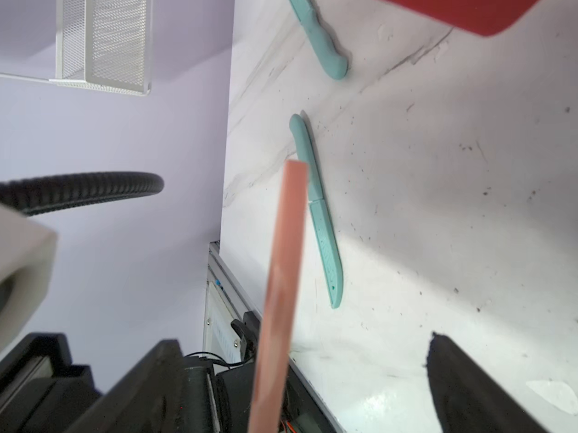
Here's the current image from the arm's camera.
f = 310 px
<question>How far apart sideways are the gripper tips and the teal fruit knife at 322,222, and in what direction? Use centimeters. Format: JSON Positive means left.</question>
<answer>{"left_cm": -1.8}</answer>
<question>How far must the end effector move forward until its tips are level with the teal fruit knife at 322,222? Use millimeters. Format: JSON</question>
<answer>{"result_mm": 164}</answer>
